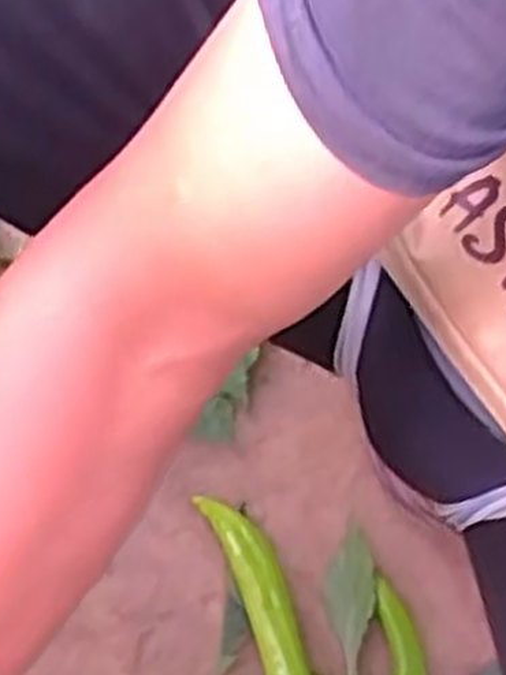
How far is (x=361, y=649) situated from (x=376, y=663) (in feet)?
0.04

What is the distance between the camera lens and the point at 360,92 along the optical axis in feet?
0.91

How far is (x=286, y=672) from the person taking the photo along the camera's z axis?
698 millimetres

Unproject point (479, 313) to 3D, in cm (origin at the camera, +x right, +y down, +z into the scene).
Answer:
(8.9, -1.0, 43.8)

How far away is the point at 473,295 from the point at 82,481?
17.3cm

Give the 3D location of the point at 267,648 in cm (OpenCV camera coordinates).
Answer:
(0.8, 19.8, 70.8)

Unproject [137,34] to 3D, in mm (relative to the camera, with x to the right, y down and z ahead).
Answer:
(-46, -120, 423)

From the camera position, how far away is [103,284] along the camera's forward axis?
1.135 feet

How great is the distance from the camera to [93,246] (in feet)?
1.14

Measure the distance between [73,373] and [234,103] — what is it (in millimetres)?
106

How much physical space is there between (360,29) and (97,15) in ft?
0.57

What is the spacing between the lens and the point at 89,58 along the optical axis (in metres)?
0.42

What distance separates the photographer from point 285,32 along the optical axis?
283 millimetres

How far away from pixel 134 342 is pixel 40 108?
0.12m

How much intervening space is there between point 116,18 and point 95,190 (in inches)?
3.43

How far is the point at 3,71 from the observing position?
0.41 meters

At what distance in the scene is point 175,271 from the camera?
336 mm

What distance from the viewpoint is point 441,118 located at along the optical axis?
0.915 ft
